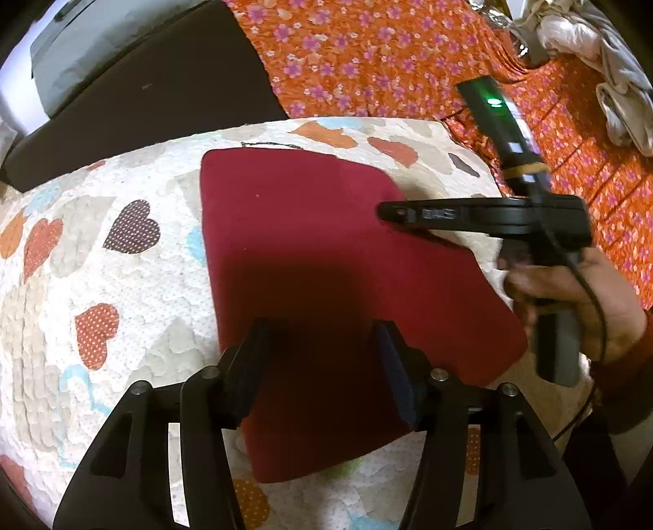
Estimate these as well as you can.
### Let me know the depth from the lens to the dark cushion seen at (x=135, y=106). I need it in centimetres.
26.0

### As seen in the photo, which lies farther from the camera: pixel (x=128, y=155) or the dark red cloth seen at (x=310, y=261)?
pixel (x=128, y=155)

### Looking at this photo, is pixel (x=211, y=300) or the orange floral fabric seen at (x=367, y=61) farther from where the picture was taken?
orange floral fabric seen at (x=367, y=61)

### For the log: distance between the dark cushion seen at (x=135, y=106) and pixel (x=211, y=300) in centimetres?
36.9

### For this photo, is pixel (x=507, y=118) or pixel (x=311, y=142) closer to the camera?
pixel (x=507, y=118)

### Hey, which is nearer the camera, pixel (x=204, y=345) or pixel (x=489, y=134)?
pixel (x=489, y=134)

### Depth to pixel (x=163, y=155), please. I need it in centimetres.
28.3

